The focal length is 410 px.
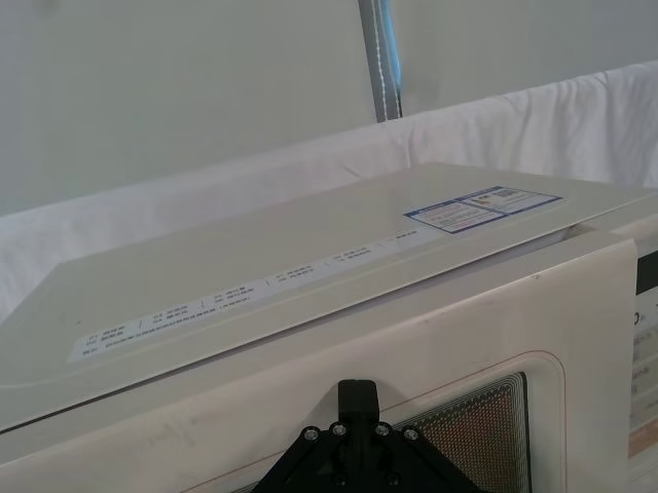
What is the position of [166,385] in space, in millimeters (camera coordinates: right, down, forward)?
(-68, 57, 166)

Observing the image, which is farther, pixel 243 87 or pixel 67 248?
pixel 243 87

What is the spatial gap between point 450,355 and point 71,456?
15.7cm

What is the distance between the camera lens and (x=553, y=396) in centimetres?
21.8

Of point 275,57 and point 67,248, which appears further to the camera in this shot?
point 275,57

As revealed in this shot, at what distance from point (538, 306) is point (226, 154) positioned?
629 mm

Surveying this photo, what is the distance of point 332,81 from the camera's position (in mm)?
744

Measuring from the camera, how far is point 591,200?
0.271 m

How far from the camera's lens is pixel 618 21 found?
0.885 m

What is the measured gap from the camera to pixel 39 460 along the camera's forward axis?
0.468 ft

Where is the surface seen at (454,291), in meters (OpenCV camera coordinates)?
(0.059, 0.021, 0.196)

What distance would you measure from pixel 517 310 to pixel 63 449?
19.7 centimetres

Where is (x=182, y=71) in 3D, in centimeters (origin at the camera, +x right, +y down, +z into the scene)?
(-25.0, -29.4, 67.5)

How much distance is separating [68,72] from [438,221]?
0.647 metres

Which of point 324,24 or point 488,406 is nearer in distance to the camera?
point 488,406

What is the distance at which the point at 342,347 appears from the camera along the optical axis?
172 millimetres

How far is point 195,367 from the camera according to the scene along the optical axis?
17.7 cm

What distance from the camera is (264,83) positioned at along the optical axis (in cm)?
71.3

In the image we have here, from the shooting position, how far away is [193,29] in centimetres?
66.6

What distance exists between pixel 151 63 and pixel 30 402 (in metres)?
0.633

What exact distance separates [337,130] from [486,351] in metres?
0.635

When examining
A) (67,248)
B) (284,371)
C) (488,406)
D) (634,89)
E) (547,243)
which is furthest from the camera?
(634,89)

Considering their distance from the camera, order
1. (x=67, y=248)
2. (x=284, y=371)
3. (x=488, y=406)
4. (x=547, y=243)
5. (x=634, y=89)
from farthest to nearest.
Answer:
(x=634, y=89)
(x=67, y=248)
(x=547, y=243)
(x=488, y=406)
(x=284, y=371)
